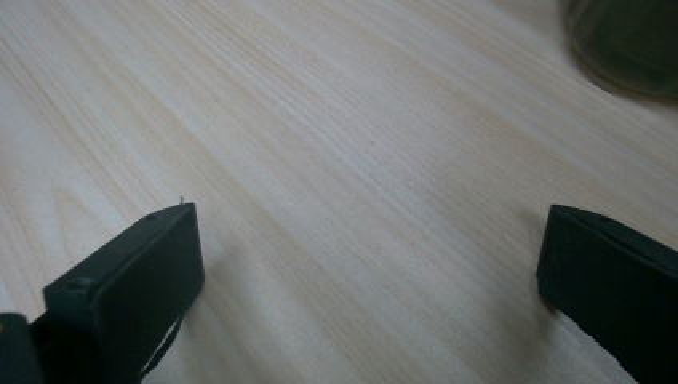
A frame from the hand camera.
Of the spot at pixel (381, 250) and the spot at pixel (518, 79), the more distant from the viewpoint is the spot at pixel (518, 79).
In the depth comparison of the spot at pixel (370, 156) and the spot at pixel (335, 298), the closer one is the spot at pixel (335, 298).
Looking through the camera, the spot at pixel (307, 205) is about 4 inches away.
